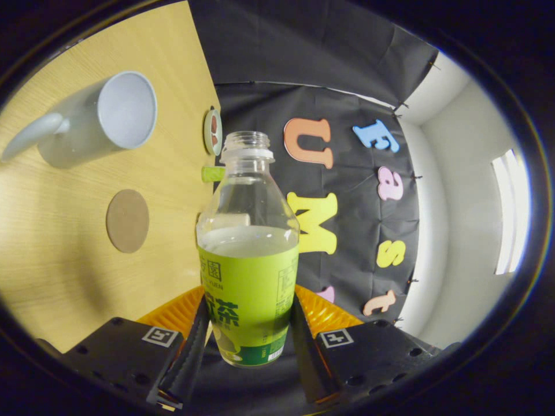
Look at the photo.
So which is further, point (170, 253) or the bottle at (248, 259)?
Point (170, 253)
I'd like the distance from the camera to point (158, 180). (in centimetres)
35.8 centimetres
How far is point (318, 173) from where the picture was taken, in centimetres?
92.3 centimetres
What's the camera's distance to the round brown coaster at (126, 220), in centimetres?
24.2 centimetres
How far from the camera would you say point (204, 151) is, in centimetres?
68.4 centimetres
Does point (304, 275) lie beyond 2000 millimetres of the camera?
No
